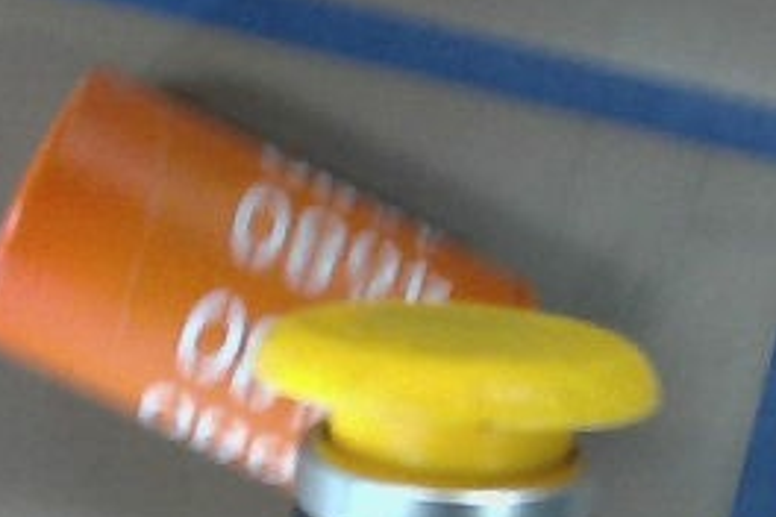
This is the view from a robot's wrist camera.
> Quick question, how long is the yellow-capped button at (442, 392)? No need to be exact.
I make the yellow-capped button at (442, 392) about 4 centimeters.
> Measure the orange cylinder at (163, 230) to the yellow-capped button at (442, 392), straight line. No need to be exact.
About 8 centimeters, straight-line.
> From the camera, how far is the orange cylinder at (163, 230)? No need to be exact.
The orange cylinder at (163, 230) sits about 20 centimeters away.
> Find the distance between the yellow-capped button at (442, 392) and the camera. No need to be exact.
14 centimeters, roughly.
